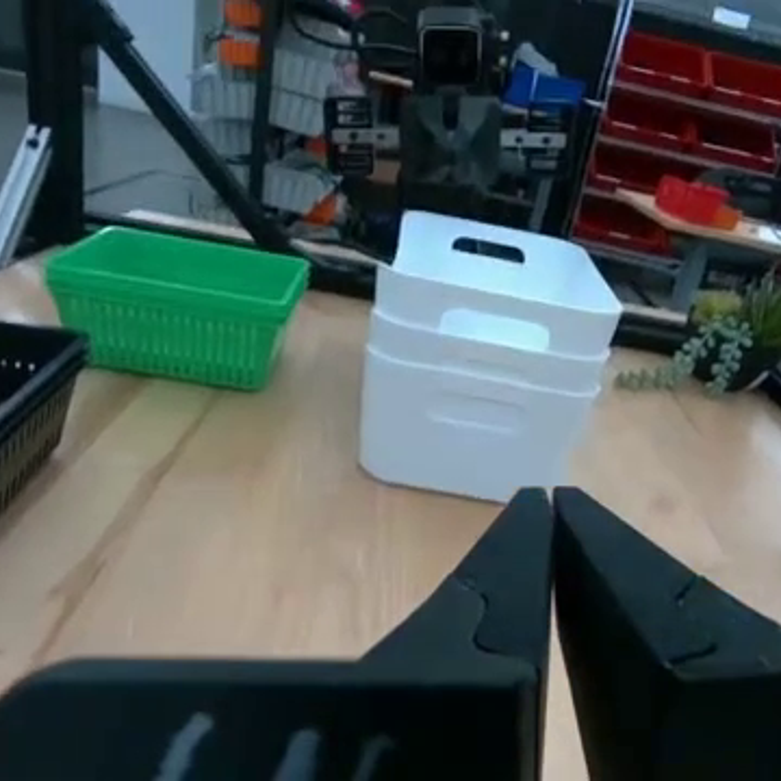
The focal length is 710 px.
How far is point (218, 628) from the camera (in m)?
0.29
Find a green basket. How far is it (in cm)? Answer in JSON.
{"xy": [181, 302], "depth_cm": 43.3}
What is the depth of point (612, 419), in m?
0.56
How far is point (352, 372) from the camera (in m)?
0.54
